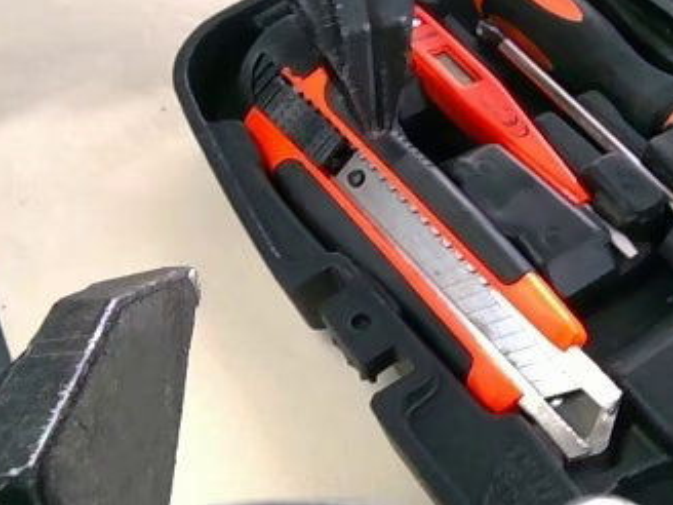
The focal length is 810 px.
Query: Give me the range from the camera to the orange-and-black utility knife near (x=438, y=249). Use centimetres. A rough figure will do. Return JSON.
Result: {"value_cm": 19}
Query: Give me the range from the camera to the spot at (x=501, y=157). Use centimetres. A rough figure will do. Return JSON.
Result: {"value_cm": 20}
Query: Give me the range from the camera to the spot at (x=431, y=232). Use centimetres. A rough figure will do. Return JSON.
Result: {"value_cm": 19}
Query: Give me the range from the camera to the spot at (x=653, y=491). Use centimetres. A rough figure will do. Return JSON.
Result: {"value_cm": 16}
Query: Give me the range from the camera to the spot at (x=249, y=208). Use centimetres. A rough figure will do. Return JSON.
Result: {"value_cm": 20}
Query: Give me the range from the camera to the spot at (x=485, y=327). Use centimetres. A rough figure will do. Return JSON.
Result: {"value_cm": 18}
